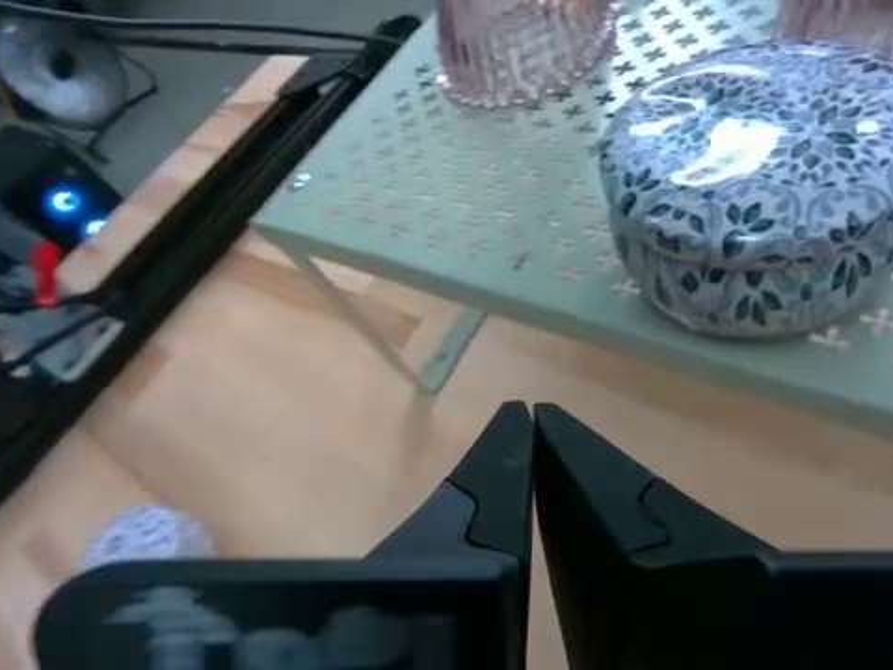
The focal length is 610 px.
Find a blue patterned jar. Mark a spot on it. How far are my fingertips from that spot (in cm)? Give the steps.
Where the fingertips would meet: at (544, 438), depth ≈ 10.9 cm
Blue patterned jar: at (771, 147), depth ≈ 11.4 cm
Ahead = object depth - fingertip depth = 11.4 - 10.9 = 0.5 cm
Right of the fingertips ≈ 4.4 cm
Down from the fingertips ≈ -5.4 cm
Straight-line distance = √(ahead² + right² + down²) = √(0.5² + 4.4² + (-5.4)²) = 7.0 cm
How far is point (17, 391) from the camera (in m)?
0.39
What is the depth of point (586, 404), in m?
0.29
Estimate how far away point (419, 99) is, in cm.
24.1
